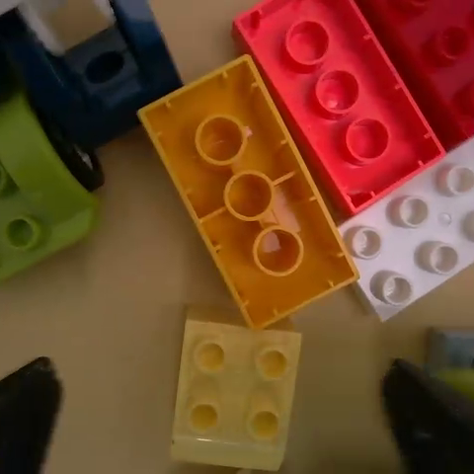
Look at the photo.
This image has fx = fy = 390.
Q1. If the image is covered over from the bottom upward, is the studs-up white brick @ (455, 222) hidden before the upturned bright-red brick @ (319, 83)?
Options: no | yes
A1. yes

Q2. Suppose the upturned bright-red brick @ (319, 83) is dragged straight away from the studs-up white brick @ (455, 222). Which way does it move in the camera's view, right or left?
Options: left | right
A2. left

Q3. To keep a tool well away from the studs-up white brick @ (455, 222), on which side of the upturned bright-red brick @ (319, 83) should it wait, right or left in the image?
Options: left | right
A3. left

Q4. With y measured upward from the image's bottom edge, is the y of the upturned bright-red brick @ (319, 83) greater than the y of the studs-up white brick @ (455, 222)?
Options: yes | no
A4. yes

